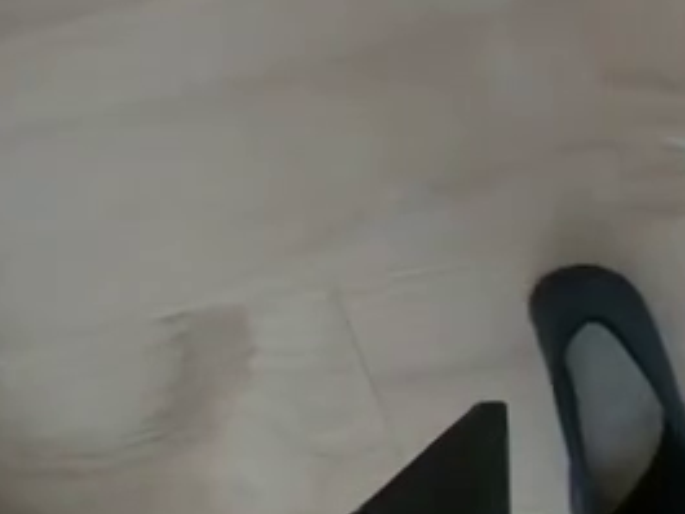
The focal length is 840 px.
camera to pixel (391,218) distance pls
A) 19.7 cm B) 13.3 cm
B
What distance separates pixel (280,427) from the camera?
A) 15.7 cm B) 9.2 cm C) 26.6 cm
A
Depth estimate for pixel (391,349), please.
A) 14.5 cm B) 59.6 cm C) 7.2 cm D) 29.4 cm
A
